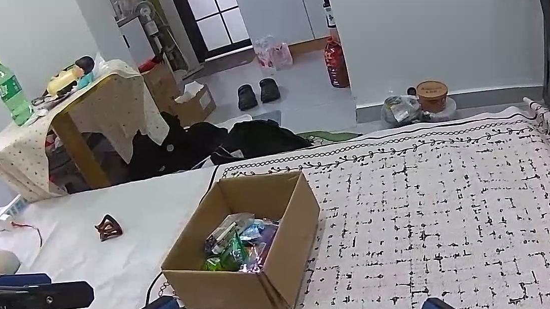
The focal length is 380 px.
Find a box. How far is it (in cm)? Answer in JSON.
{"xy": [231, 289], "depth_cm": 44.7}
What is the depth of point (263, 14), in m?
2.577
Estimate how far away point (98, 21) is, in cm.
158.7
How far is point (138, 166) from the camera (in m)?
1.539
